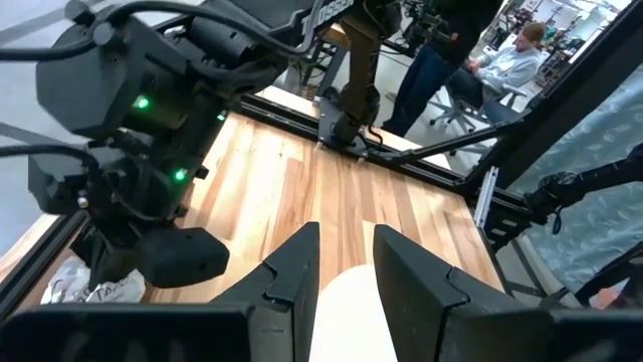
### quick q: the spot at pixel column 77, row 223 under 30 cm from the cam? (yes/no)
no

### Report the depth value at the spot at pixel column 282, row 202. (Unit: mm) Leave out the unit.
572

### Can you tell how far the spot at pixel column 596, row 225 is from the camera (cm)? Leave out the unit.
212.0

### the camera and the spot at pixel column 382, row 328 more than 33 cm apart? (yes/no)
yes

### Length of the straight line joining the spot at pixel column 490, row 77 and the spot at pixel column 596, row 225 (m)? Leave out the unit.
1.606

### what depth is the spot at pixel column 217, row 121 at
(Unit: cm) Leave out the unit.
27.1

